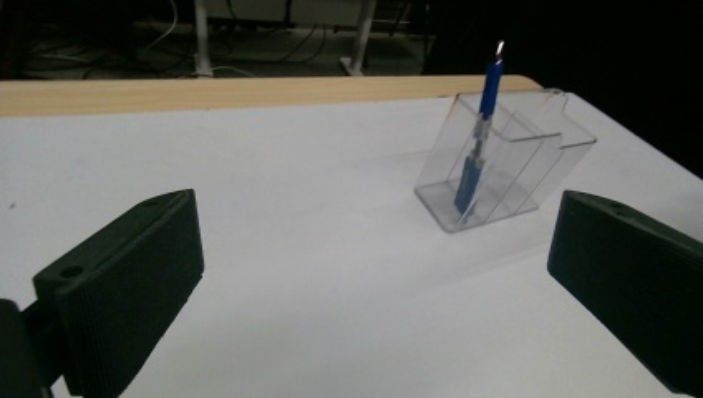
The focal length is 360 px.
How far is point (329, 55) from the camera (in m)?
2.018
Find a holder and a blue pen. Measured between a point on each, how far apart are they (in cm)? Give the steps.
Holder: at (538, 145), depth ≈ 26.2 cm
Blue pen: at (475, 161), depth ≈ 27.2 cm
Offset across the image ≈ 4.4 cm
Depth offset = 27.2 − 26.2 = 1.0 cm
Total distance = √(offset across the image² + depth offset²) = √(4.4² + 1.0²) = 4.5 cm
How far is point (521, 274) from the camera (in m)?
0.298
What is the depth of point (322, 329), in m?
0.230
